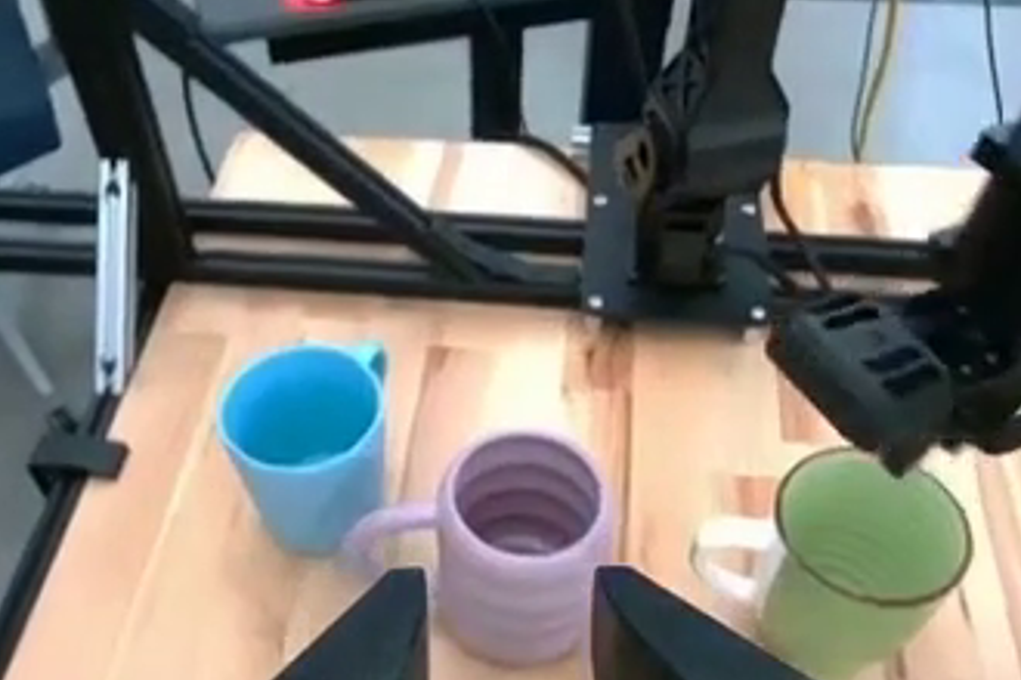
If a gripper meant to grasp the rightmost of the blue mug at [304, 397] or the lilac mug at [518, 517] in the image slipped onto the other one, which did it end up grasping? The blue mug
Suppose each object is pasted where the other one was. Is the lilac mug at [518, 517] now to the left or right of the blue mug at [304, 397]? Left
After turning the picture upside down, would the lilac mug at [518, 517] end up nearer the top edge than the blue mug at [304, 397]? Yes
